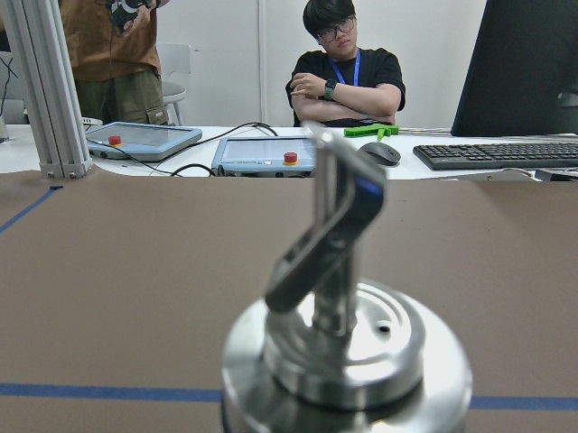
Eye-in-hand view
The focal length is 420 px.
[INFO] viewer distance to pixel (218, 259): 17.1 in
[INFO] lens-to-pixel (487, 415) distance: 10.6 in
[INFO] farther target (pixel (403, 279), pixel (360, 219)): Pixel (403, 279)
[INFO] depth reading for pixel (140, 291): 15.1 in
[INFO] pixel (140, 291) to pixel (49, 104) straight line: 13.6 in
[INFO] pixel (549, 105) camera depth: 28.0 in
